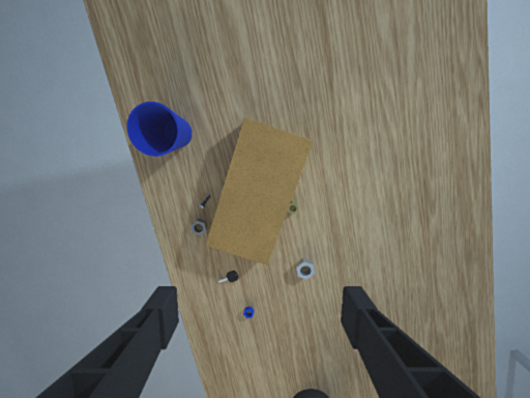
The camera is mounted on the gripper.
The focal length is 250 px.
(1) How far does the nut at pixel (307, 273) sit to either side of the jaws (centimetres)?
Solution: Right 8.9 centimetres.
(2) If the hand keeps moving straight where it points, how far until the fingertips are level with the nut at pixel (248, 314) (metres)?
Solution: About 0.341 metres.
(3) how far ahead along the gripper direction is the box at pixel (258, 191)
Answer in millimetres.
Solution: About 293 millimetres.
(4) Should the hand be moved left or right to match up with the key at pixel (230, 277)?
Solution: Left.
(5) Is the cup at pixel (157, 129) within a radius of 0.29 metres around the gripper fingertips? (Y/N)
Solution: N.
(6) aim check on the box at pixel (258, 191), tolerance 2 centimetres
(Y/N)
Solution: Y.
